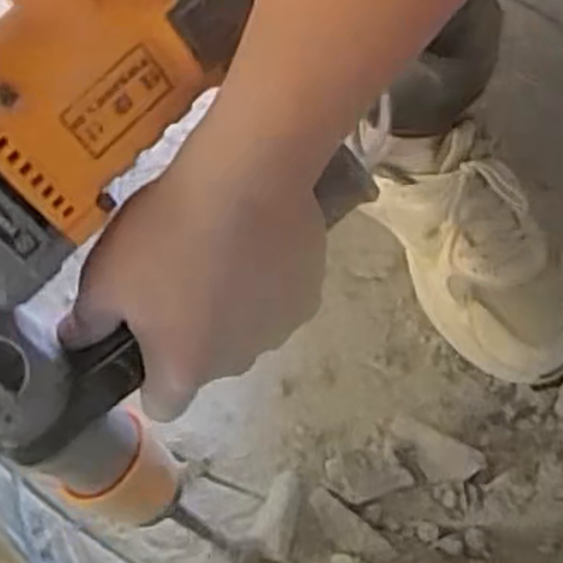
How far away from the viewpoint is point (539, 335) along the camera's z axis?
2.163 ft

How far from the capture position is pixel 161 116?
0.390m

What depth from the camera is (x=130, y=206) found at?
0.393 m

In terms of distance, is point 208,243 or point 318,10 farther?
point 208,243

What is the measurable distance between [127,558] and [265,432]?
0.412 feet

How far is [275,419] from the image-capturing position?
2.193ft

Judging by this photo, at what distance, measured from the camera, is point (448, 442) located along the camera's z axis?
25.65 inches

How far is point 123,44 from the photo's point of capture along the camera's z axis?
1.182ft

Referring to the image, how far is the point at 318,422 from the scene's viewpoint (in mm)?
665

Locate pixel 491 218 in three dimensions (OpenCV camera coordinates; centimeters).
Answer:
(15.8, -4.8, 67.3)

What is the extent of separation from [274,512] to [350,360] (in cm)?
13.2

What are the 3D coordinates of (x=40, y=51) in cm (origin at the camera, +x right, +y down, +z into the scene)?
(-9.2, -8.8, 34.6)

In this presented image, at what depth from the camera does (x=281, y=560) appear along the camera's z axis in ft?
2.007

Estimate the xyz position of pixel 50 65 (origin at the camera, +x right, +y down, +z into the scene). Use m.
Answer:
(-0.089, -0.083, 0.348)

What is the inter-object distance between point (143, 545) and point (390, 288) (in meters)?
0.269

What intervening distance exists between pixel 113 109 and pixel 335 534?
360 millimetres

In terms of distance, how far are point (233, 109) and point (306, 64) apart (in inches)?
1.78

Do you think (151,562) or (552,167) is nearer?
(151,562)

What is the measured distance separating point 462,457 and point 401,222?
0.178 metres

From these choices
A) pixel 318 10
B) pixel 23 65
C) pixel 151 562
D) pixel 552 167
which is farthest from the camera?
pixel 552 167

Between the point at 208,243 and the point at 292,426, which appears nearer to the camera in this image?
the point at 208,243

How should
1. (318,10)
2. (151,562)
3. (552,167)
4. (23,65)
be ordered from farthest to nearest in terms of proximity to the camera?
(552,167) → (151,562) → (23,65) → (318,10)

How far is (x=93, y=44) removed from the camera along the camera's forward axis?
354mm
